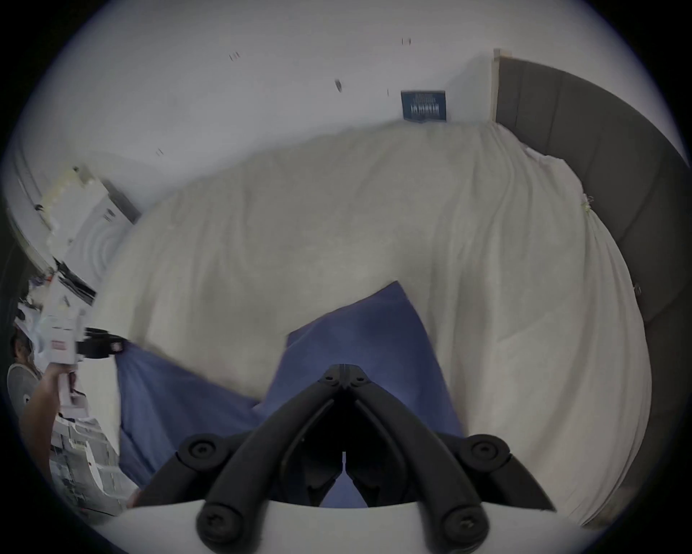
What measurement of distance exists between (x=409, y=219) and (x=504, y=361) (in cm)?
23.4

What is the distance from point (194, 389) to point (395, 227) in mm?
392

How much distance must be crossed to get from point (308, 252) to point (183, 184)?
3.643 feet

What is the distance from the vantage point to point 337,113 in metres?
0.629

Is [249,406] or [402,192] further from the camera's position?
[402,192]

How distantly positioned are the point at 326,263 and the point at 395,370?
6.68 inches

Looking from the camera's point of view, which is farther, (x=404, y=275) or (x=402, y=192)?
(x=402, y=192)

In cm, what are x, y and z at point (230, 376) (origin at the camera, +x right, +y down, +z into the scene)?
(-15.7, 13.3, 22.7)

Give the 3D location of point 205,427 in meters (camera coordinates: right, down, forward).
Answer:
(-0.196, 0.208, 0.188)

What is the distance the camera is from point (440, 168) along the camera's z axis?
0.355 meters

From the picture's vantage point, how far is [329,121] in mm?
655

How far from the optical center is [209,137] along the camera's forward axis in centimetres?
65.4

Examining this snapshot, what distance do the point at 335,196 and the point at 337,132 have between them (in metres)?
0.435

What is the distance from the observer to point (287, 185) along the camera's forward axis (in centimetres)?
44.6

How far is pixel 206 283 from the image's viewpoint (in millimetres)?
326

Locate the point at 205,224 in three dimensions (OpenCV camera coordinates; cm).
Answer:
(-37.4, -13.9, 45.1)

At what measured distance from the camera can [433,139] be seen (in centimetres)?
44.8

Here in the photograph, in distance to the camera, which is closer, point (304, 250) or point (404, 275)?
point (404, 275)

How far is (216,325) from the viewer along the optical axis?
10.72 inches

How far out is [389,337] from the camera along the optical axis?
204 mm

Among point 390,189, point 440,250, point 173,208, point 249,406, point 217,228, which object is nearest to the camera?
point 249,406

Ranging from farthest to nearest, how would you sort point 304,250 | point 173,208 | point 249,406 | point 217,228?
point 173,208, point 217,228, point 304,250, point 249,406

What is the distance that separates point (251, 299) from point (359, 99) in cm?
78.2
